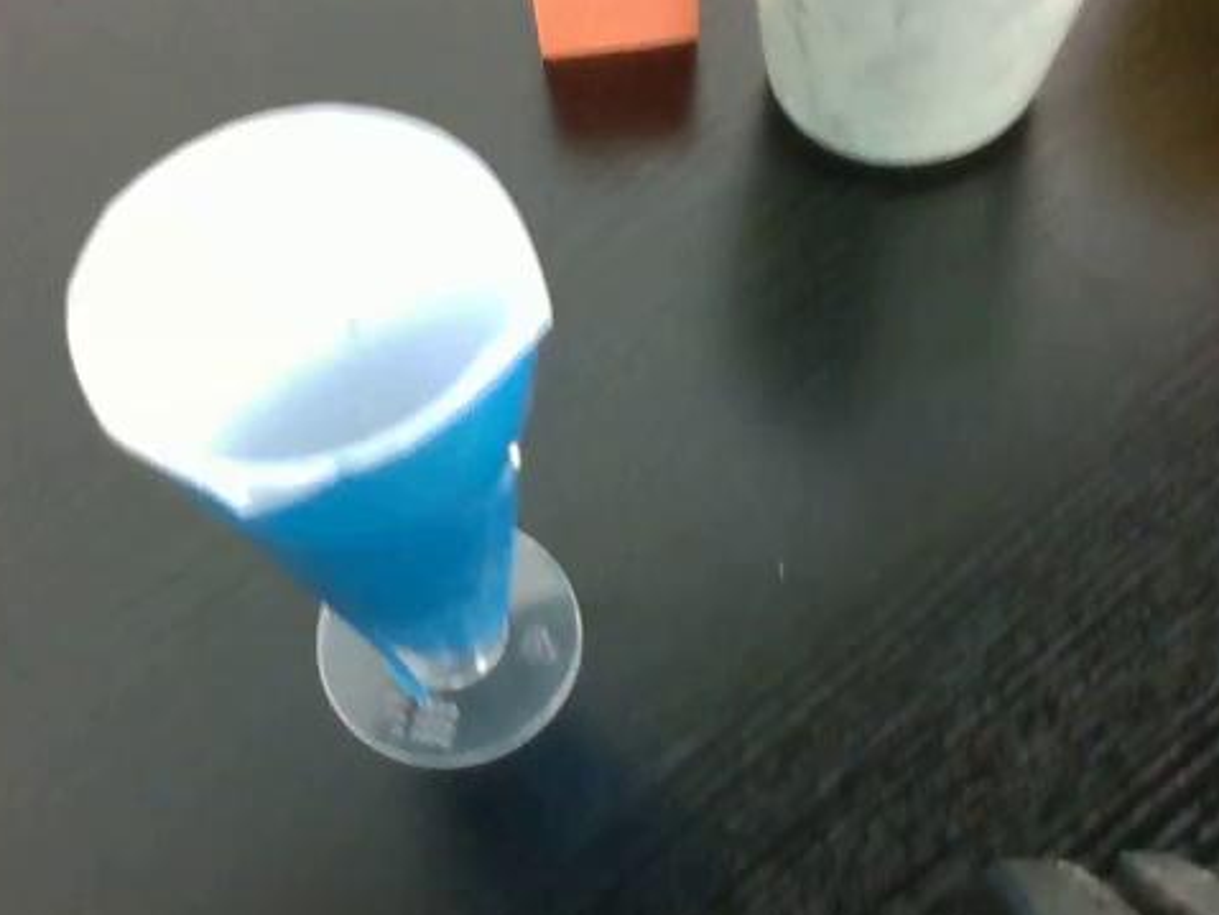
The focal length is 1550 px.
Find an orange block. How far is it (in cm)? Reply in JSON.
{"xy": [603, 3], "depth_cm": 36.4}
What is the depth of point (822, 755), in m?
0.298
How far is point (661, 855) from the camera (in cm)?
29.4
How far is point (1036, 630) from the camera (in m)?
0.304
